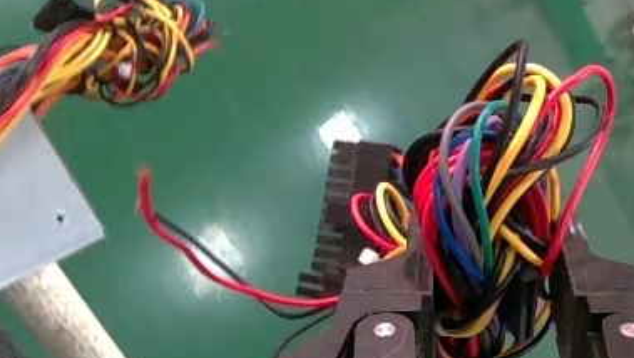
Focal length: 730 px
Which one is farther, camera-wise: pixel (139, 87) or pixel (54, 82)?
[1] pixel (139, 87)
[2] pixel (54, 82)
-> 1
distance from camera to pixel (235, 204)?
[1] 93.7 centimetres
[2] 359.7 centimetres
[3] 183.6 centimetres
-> 3
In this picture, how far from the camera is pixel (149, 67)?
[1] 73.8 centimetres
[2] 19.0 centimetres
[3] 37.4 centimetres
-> 3
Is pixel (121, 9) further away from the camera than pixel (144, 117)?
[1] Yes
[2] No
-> 2
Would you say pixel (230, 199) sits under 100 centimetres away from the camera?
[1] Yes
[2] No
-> 2
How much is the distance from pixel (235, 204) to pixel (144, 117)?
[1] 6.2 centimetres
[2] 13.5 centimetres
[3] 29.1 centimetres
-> 3
